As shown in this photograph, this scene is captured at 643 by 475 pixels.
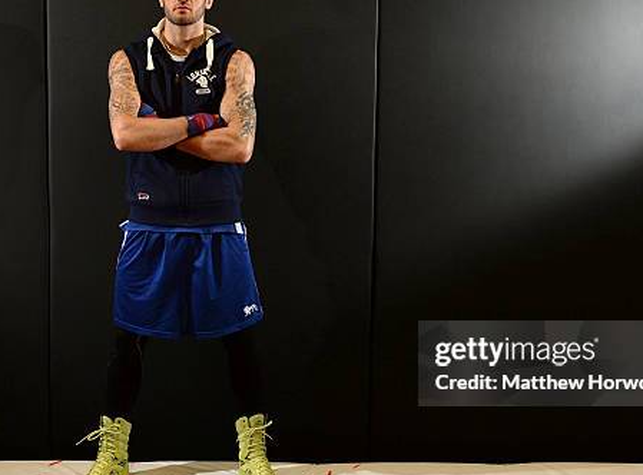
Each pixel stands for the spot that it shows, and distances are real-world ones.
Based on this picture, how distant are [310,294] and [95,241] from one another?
76 cm

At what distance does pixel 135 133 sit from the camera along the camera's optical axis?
273cm

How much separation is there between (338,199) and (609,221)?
0.96 metres

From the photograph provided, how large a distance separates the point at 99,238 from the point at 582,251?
1678mm

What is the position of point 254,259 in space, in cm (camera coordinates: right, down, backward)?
(-23, 8, -315)

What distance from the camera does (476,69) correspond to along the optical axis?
3.12m

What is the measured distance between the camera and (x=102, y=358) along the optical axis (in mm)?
3168

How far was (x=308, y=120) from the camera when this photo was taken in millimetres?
3113

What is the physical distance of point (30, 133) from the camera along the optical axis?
309 cm

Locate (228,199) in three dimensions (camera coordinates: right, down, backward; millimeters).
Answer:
(-292, -119, -2873)

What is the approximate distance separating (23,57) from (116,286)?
0.84 m

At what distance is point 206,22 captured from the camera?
3036 mm

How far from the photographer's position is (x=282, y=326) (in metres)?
3.18

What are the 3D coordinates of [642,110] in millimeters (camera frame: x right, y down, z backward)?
(1116, -441, -3154)

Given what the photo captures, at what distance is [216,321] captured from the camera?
2.85 metres

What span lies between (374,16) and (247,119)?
628 millimetres

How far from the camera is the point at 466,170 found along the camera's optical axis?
316 cm

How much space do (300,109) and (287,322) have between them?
739 mm
